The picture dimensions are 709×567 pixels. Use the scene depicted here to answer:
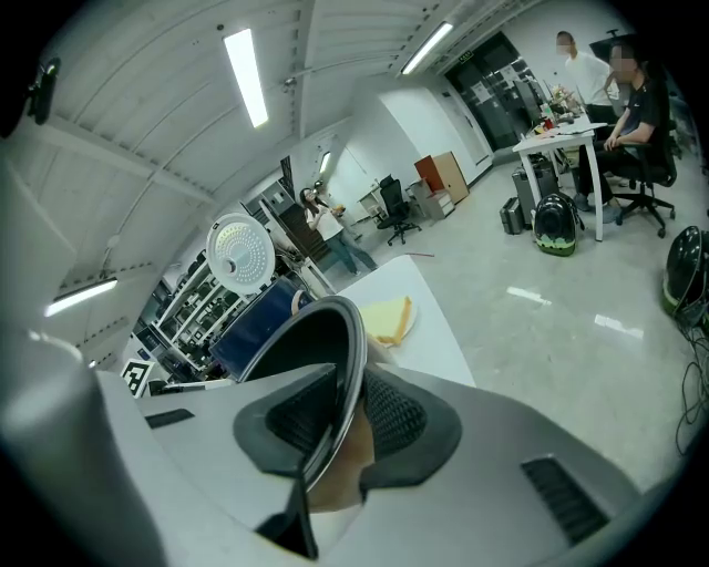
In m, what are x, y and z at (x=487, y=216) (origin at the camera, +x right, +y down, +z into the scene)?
(1.719, -0.807, 1.692)

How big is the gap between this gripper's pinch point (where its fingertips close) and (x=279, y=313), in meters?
0.26

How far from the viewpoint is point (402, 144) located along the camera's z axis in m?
2.43

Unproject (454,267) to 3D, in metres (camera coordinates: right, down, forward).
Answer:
(0.999, -0.126, 1.471)

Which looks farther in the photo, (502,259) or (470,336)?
(502,259)

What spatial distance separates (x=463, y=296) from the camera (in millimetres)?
1159

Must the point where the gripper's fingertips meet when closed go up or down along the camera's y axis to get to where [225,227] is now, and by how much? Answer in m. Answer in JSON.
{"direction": "up", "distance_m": 0.223}

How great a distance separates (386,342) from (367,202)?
4426 millimetres

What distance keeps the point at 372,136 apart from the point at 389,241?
2241 millimetres

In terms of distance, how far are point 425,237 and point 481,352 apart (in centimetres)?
190.9

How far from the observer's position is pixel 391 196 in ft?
9.02

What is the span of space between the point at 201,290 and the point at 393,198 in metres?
3.86

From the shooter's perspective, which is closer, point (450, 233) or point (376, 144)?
point (450, 233)

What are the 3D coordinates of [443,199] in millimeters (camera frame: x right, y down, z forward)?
(1458, -1278, 2310)

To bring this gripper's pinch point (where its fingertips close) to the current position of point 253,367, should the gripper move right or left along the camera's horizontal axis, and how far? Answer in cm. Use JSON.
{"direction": "left", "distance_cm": 12.4}

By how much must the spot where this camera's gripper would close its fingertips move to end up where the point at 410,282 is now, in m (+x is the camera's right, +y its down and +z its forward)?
(0.165, -0.046, 0.329)

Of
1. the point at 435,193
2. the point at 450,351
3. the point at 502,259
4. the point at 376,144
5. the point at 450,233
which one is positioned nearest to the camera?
the point at 450,351

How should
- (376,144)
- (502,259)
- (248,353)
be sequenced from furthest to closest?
1. (376,144)
2. (502,259)
3. (248,353)

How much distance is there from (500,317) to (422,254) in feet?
4.36

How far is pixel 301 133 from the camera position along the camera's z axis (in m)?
2.39

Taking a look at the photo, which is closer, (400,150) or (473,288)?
(473,288)

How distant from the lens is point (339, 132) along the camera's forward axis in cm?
333.3

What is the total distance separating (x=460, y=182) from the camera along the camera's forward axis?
2.44 meters

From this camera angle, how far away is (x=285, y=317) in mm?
328

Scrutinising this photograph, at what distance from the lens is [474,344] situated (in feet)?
2.74

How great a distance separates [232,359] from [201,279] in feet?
10.97

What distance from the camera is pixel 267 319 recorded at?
1.001 feet
